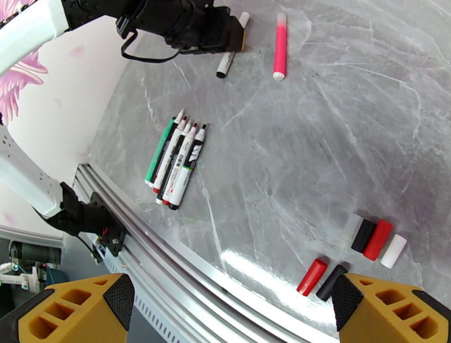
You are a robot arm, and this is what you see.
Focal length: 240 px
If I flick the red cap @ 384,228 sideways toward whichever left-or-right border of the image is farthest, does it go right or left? Left
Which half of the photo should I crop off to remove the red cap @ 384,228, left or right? Right
